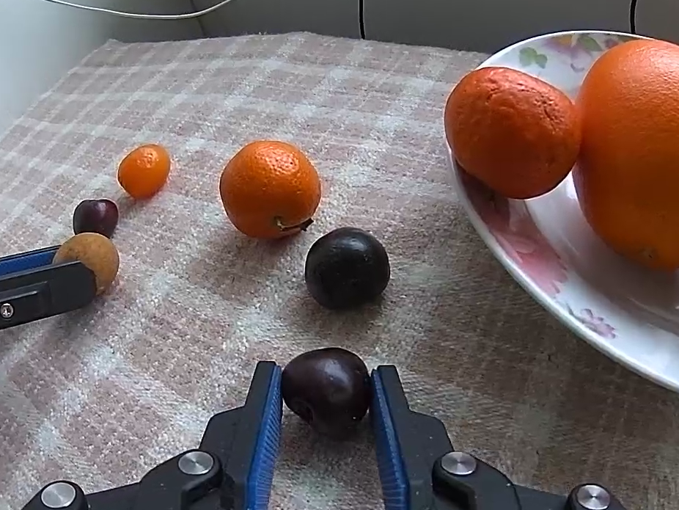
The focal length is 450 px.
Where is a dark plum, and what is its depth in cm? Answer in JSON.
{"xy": [323, 384], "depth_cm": 11.3}
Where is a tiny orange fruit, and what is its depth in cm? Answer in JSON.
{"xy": [270, 188], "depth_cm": 15.3}
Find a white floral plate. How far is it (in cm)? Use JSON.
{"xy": [652, 321], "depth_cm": 10.1}
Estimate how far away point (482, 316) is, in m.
0.137
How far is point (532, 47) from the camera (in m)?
0.167
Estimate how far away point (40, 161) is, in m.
0.277
